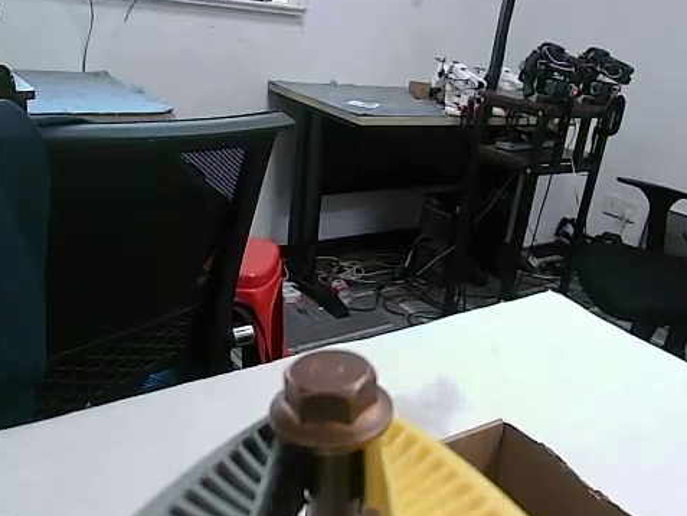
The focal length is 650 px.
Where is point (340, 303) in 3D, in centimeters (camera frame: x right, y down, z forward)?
(-1.0, 16.1, 229.6)

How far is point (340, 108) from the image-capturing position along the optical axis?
206.3 cm

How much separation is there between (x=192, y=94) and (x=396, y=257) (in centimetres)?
107.8

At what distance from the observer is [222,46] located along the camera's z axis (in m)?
2.182

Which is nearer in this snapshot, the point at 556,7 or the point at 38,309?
the point at 38,309

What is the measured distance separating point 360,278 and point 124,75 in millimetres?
1103

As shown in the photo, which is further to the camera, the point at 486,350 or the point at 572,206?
the point at 572,206

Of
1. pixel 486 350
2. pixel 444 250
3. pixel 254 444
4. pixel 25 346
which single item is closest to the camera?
pixel 254 444

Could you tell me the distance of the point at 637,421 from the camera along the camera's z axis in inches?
21.02

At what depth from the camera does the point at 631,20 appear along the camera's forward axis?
250.4 cm

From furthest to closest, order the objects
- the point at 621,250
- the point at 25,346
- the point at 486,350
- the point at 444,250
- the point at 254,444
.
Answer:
the point at 444,250 → the point at 621,250 → the point at 486,350 → the point at 25,346 → the point at 254,444

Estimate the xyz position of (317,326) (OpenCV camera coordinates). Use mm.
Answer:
(-87, 229, 2166)

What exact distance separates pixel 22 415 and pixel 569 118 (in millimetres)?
1853

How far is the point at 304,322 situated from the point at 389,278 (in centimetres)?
53.2

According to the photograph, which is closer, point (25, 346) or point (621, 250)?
point (25, 346)

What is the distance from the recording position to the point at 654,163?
249.5cm

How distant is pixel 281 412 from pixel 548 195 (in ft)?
9.969

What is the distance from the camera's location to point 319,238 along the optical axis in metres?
2.589

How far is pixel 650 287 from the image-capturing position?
1.694 m

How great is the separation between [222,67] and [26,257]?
1.838 metres

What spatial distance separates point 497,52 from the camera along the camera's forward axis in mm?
2114

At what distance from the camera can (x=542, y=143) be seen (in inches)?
80.13

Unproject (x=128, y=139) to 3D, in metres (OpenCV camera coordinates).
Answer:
(-0.171, -0.095, 0.531)
